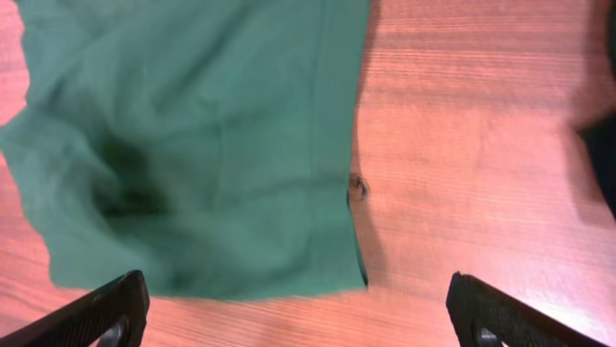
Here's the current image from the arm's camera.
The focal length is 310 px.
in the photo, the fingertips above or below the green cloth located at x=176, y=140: below
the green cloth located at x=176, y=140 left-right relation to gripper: left
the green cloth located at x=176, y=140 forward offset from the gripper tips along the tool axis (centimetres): 27.7
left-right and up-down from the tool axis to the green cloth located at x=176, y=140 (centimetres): left by 15.3, down by 4.7
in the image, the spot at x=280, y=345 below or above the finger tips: below
